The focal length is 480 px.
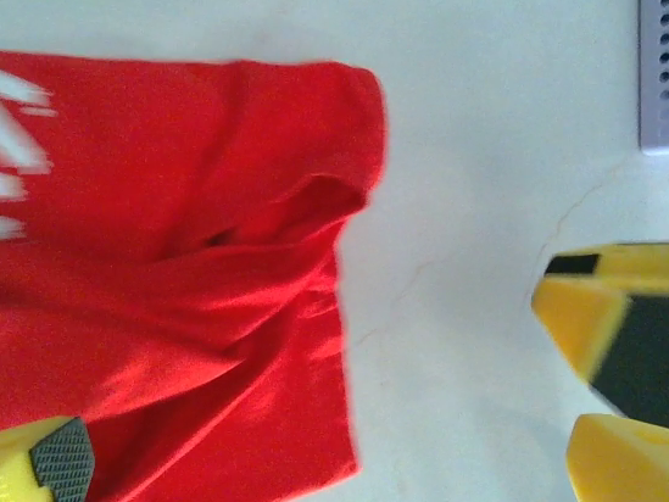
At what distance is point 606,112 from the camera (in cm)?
39.6

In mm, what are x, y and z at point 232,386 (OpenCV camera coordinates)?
(-48, 63, 219)

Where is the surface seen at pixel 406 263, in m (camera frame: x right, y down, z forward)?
(0.045, 0.008, 0.305)

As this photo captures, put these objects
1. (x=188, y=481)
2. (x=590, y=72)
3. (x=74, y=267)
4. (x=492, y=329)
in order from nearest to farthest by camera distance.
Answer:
(x=74, y=267) → (x=188, y=481) → (x=492, y=329) → (x=590, y=72)

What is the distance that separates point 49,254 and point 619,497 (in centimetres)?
19.5

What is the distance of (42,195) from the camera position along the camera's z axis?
0.192m

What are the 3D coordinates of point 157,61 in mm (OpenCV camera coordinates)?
(-83, -89, 223)

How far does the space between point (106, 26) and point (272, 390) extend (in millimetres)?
196

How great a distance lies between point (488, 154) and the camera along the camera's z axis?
33.4 centimetres

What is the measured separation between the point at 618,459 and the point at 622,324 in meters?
0.096

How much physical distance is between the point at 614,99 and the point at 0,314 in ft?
1.459

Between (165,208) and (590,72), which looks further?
(590,72)

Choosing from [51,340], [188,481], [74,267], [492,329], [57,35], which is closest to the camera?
[51,340]

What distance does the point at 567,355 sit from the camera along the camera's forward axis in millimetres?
178

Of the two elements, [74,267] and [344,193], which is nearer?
[74,267]

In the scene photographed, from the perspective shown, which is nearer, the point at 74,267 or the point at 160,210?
the point at 74,267

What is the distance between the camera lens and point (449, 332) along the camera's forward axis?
1.068 ft

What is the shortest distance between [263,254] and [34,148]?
4.05 inches

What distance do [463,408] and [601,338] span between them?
7.42 inches

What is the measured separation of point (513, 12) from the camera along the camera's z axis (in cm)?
34.0

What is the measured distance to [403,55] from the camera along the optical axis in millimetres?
296

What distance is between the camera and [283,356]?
0.850 feet

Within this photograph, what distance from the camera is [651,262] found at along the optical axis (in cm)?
21.2
